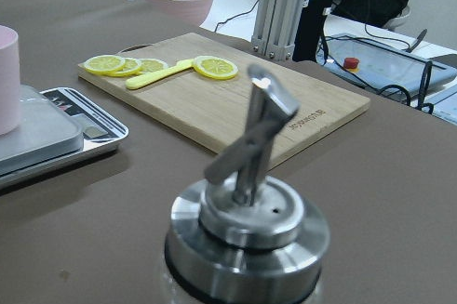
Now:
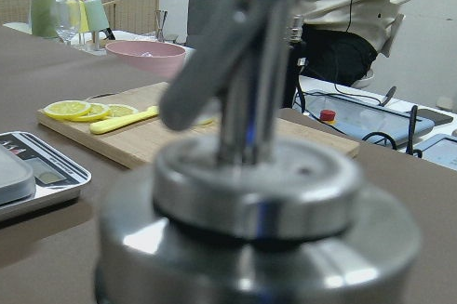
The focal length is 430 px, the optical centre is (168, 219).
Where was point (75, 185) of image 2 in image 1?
[116, 139]
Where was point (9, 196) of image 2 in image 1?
[63, 149]
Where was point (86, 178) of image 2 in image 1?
[124, 132]
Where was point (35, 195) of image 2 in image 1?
[83, 148]
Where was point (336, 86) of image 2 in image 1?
[366, 28]
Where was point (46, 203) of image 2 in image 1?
[92, 154]
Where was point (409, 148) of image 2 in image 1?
[420, 103]
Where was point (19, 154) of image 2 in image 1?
[66, 110]
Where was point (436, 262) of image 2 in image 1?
[416, 211]
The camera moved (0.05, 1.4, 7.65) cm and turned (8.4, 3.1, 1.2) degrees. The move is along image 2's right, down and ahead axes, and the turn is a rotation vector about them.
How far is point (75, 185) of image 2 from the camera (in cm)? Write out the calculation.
Same point in image 1: (116, 139)
Lens distortion: small
With the camera's turn undone = (116, 139) rotated by (-8.4, -3.1, -1.2) degrees = (92, 204)
Disparity in y = 204 - 185 = 19 px
Pixels from centre = 204 - 219 = -15 px
Depth = (focal length × move down - pixels from centre × move ahead) / disparity = (430 × 1.4 - (-15) × 7.65) / 19 = (602 - (-114.75)) / 19 = 716.75 / 19 = 37.7 cm
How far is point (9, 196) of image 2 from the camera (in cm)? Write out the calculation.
Same point in image 1: (63, 149)
Lens distortion: small
With the camera's turn undone = (63, 149) rotated by (-8.4, -3.1, -1.2) degrees = (39, 215)
Disparity in x = 39 - 9 = 30 px
Pixels from centre = 39 - 168 = -129 px
Depth = (focal length × move right - pixels from centre × move ahead) / disparity = (430 × 0.05 - (-129) × 7.65) / 30 = (21.5 - (-986.85)) / 30 = 1008.35 / 30 = 33.6 cm
